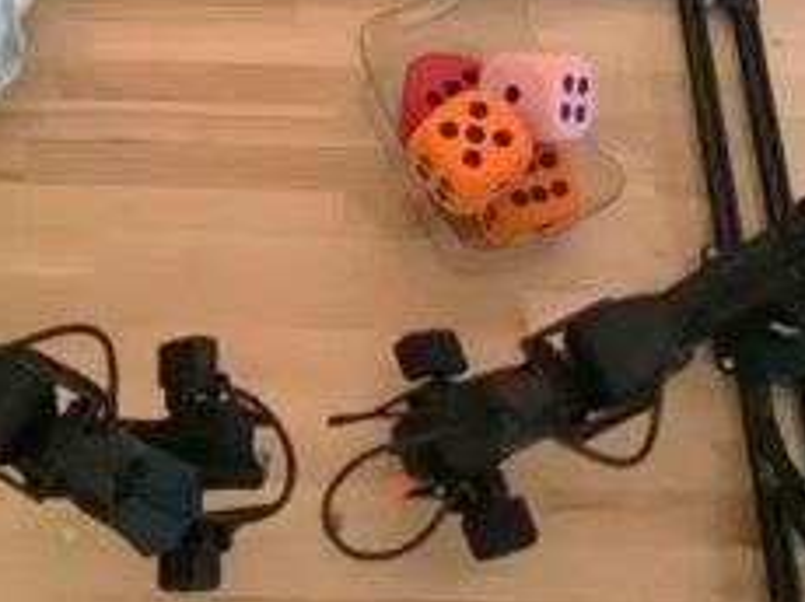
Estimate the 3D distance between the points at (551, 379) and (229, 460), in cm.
24.0
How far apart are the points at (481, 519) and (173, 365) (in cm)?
27.1
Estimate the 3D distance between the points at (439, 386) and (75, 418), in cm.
35.1
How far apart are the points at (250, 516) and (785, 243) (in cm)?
41.9
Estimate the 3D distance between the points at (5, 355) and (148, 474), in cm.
12.0
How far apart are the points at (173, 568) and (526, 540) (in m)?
0.286
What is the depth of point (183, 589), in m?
0.774
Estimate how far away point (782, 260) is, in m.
0.702
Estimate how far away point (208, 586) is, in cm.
76.7
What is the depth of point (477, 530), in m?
0.868
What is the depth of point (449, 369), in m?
0.933
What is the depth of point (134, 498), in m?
0.678
